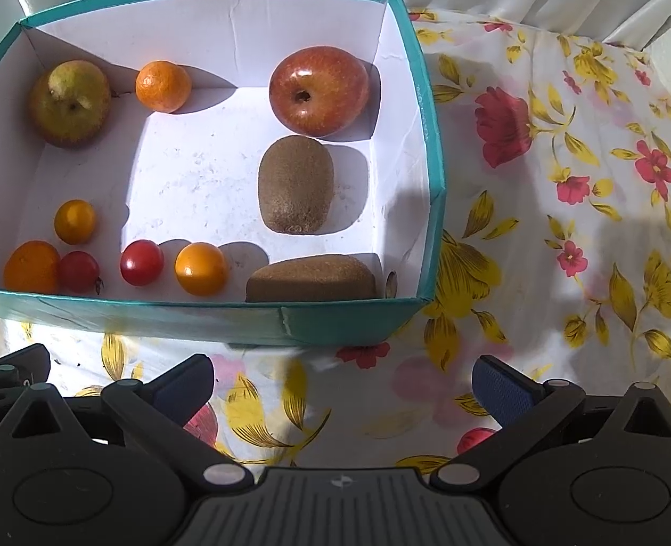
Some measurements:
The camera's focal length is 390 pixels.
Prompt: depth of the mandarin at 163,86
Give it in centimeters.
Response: About 24.5 cm

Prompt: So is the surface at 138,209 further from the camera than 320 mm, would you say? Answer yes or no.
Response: No

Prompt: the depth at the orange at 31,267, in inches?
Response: About 7.9 in

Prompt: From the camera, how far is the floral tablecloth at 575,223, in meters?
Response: About 0.278 m

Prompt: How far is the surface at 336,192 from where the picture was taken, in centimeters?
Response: About 26.7 cm

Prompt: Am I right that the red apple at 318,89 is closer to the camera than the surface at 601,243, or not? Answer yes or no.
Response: Yes

